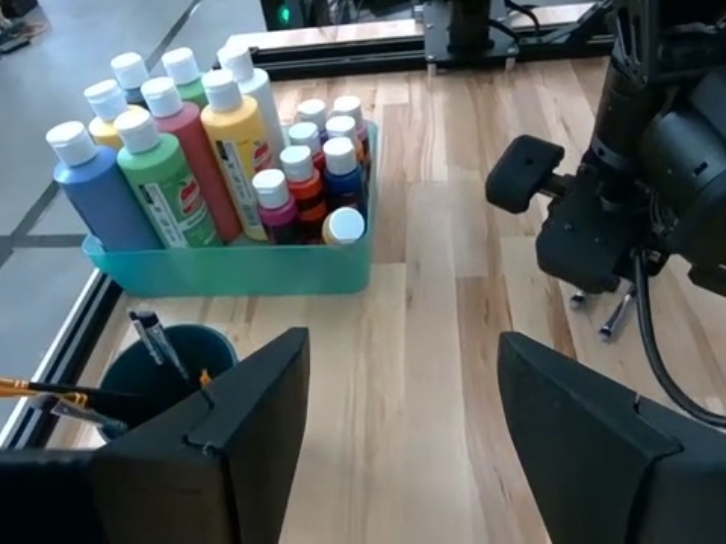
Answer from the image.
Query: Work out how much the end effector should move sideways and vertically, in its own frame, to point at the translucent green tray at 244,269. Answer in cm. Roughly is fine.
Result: You'd move 11 cm to the left and 8 cm down.
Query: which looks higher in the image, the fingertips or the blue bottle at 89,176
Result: In the image, the blue bottle at 89,176 appears higher than the fingertips.
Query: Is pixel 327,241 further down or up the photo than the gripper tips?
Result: In the photo, pixel 327,241 appears further up.
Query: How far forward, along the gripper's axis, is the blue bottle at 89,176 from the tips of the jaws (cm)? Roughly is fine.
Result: Approximately 28 cm.
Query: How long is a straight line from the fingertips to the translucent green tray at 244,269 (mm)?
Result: It's 333 mm.
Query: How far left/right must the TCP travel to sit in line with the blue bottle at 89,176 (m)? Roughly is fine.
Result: From here, 0.22 m to the left.
